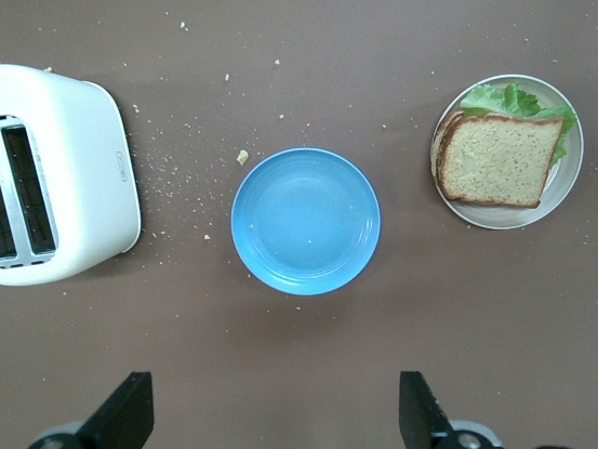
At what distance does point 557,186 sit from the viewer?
0.548m

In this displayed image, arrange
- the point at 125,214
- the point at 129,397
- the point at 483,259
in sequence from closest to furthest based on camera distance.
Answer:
the point at 129,397
the point at 125,214
the point at 483,259

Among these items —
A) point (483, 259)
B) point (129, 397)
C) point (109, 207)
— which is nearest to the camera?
point (129, 397)

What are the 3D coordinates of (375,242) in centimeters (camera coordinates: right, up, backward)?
(10.3, -2.4, -55.9)

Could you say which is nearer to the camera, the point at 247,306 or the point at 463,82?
the point at 463,82

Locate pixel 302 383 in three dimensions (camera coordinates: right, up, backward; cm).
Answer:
(0.5, -23.6, -62.1)

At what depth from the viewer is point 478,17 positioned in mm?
528

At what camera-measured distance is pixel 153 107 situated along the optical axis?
557 mm

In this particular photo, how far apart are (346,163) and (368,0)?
0.209 m

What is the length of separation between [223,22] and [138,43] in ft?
0.374

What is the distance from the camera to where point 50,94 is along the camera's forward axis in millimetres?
414

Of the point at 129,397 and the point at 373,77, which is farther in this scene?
the point at 373,77

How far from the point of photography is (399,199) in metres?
0.571

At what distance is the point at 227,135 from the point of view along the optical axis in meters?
0.562

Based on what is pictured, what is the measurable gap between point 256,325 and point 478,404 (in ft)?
1.152

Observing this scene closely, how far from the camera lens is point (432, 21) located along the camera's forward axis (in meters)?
0.530

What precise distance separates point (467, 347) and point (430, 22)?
1.481 feet

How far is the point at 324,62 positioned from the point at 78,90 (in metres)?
0.297

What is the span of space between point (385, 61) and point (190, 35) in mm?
255

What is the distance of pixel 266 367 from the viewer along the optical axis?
618 mm

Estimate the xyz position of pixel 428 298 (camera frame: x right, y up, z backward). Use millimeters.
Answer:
(185, -104, -593)

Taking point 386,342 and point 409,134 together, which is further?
point 386,342

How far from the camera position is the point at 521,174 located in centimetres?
51.5
